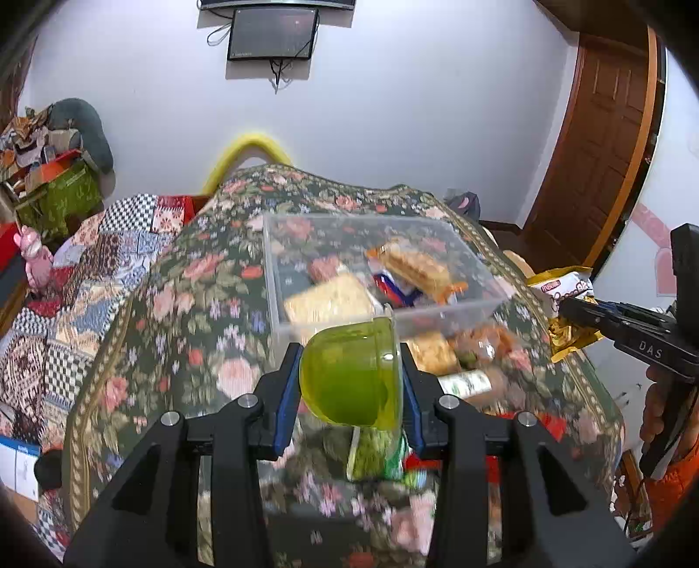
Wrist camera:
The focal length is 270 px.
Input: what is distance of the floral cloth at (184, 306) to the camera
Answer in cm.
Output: The floral cloth at (184, 306) sits 26.8 cm from the camera.
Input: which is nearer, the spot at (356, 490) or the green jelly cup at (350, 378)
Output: Between the spot at (356, 490) and the green jelly cup at (350, 378), the one closer to the camera is the green jelly cup at (350, 378).
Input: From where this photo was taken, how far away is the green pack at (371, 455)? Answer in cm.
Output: In camera coordinates, the green pack at (371, 455) has a depth of 16.8 cm.
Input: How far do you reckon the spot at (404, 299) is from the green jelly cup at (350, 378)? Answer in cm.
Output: The distance from the spot at (404, 299) to the green jelly cup at (350, 378) is 20.5 cm.
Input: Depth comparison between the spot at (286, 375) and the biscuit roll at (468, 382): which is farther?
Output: Comparing how far the spot at (286, 375) and the biscuit roll at (468, 382) are from the camera, the farther is the biscuit roll at (468, 382).
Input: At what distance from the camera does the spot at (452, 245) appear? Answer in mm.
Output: In this image, the depth of the spot at (452, 245) is roughly 351 mm.
